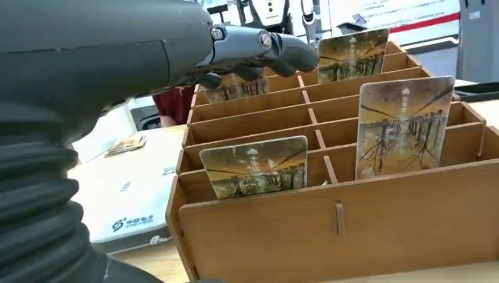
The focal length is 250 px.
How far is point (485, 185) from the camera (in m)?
0.132
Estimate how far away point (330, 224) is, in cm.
14.5
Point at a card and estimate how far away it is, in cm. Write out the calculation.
Position in the image: (406, 104)
Edge pixels: (358, 125), (445, 129)
Size in pixels = √((445 - 358)² + (129 - 125)²) = 87 px
Actual size ≈ 5.0 cm
Depth = focal length × actual size / size in pixels = 250 × 5.0 / 87 = 14.4 cm
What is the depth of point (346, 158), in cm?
15.8
